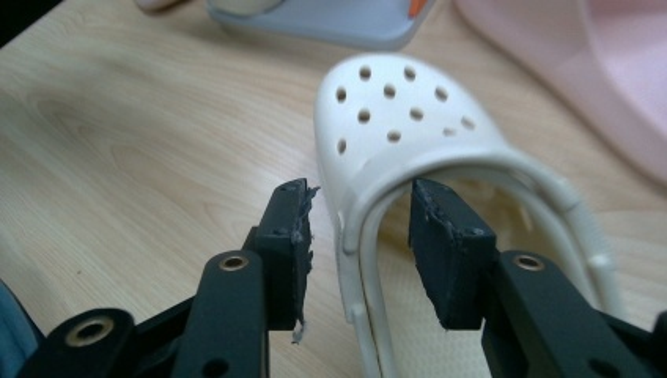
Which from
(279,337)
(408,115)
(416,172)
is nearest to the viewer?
(416,172)

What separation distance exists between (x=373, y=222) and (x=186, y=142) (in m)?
0.23

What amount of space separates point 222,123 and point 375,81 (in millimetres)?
157

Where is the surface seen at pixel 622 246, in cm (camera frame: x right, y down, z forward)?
(15.1, 3.0, 17.7)

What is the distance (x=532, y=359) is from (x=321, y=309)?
0.15m

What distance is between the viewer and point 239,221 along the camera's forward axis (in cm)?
23.7

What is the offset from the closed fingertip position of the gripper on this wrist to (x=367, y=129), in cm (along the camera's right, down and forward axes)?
(0.8, -3.5, 5.2)

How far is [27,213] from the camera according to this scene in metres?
0.29

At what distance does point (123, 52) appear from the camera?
1.257ft

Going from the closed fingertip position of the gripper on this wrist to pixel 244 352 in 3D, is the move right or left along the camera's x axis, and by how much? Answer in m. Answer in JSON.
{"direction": "left", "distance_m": 0.022}

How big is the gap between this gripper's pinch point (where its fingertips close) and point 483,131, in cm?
8.3

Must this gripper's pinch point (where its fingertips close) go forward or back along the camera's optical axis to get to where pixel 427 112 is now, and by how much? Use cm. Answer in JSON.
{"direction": "forward", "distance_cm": 5.4}

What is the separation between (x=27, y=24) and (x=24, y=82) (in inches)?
5.91

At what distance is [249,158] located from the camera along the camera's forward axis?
264mm

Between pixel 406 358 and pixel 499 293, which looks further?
pixel 406 358

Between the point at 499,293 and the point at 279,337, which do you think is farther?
the point at 279,337

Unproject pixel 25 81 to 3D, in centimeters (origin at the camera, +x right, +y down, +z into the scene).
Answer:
(-36.0, -12.6, 39.8)

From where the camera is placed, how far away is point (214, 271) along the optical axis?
0.222 feet

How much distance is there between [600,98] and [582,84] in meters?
0.01

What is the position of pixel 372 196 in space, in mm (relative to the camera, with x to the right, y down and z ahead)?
(13, 2, 110)

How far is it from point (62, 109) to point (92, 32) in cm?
13.4

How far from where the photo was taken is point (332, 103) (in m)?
0.18

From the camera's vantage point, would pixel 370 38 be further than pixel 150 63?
No

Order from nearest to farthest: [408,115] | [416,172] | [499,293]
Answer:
[499,293] → [416,172] → [408,115]

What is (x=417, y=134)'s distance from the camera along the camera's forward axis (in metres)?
0.15

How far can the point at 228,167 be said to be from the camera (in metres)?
0.26

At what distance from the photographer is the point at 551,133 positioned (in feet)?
0.72
